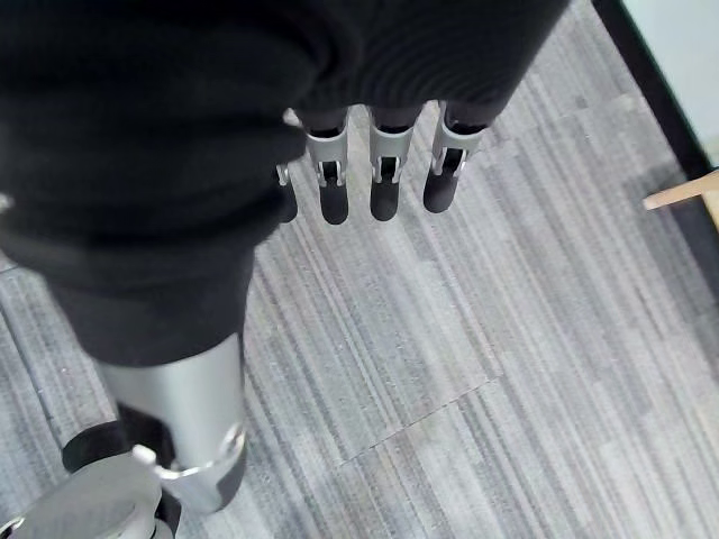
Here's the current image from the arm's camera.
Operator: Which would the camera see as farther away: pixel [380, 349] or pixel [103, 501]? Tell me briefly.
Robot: Between pixel [380, 349] and pixel [103, 501], the one lying at greater depth is pixel [380, 349].
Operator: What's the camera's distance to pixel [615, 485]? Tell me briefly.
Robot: From where the picture was taken, pixel [615, 485] is about 20.7 inches away.
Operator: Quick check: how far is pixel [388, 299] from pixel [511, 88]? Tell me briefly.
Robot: As the crow flies, pixel [388, 299] to pixel [511, 88] is 17.3 inches.
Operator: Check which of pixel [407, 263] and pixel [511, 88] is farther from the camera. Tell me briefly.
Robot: Between pixel [407, 263] and pixel [511, 88], the object deeper in the scene is pixel [407, 263].
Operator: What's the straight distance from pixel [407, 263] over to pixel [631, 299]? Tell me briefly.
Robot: A straight line from pixel [407, 263] to pixel [631, 299] would be 14.5 inches long.
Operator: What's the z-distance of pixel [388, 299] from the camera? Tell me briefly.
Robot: The estimated depth of pixel [388, 299] from the camera is 20.2 inches.
